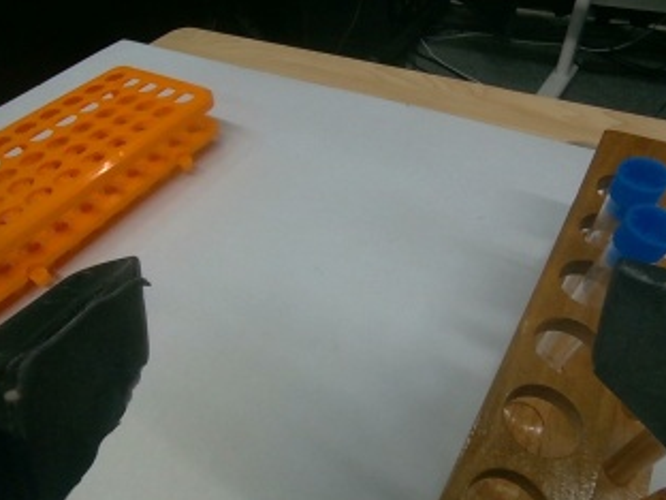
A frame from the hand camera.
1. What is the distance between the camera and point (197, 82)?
19.2 in
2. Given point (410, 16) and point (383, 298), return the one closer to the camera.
point (383, 298)
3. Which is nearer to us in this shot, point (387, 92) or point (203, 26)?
point (387, 92)
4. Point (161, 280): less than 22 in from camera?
yes
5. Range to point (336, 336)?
10.4 in
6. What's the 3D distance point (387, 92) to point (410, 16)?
60.1 in
